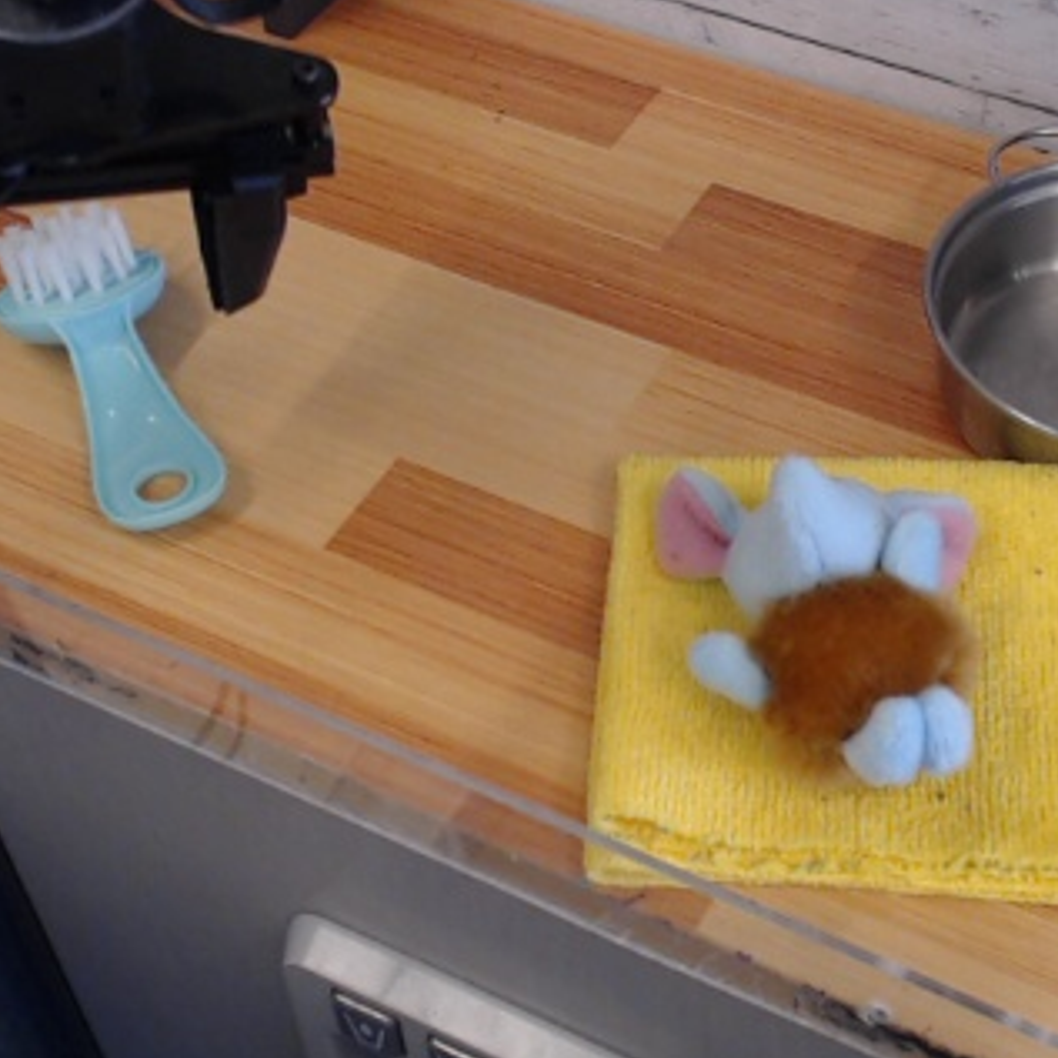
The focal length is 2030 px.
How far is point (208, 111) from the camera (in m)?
0.39
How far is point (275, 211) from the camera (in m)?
0.41
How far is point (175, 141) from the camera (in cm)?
41.1
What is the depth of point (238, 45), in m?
0.40
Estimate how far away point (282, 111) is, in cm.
39.8
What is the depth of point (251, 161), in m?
0.41
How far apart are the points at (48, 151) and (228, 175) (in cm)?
3.8
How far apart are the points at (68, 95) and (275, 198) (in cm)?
5.1
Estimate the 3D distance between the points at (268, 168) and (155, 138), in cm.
2.5
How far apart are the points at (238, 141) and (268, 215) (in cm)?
1.7
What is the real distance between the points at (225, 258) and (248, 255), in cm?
0.5
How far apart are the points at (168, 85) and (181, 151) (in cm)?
1.8
